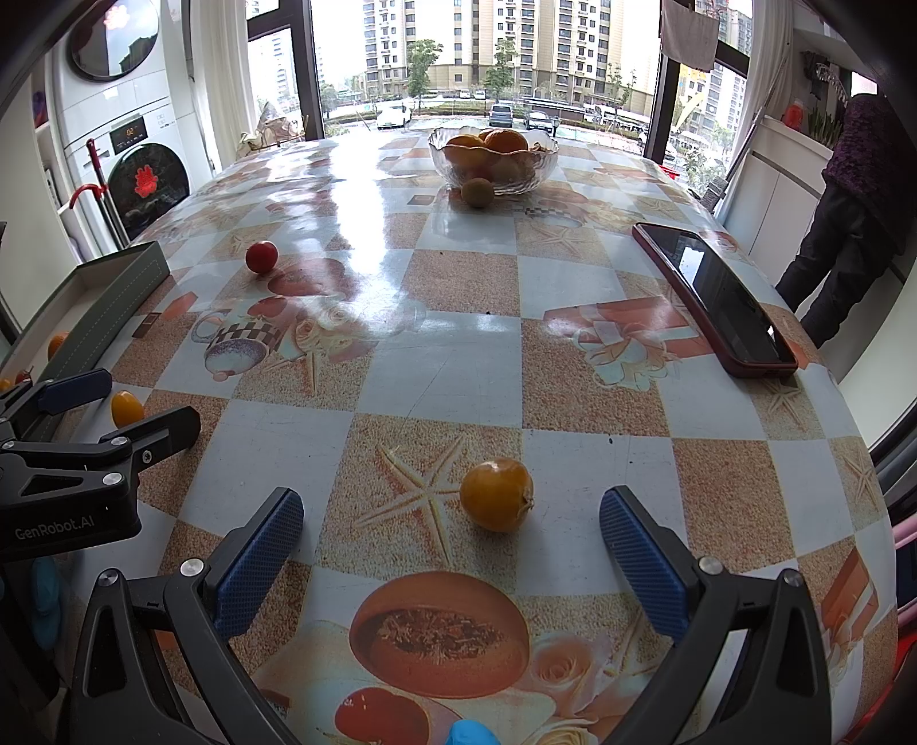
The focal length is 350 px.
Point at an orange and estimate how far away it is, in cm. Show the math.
Location: (494, 492)
Opposite edges: (477, 523), (518, 461)
Apparent size = √((518 - 477)² + (523 - 461)²) = 74 px
Actual size ≈ 2.2 cm
Depth = focal length × actual size / apparent size = 350 × 2.2 / 74 = 10.4 cm
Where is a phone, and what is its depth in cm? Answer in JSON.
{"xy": [749, 348], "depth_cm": 14.9}
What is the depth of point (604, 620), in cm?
8.7
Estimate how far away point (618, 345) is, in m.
0.161
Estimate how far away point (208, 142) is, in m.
1.204
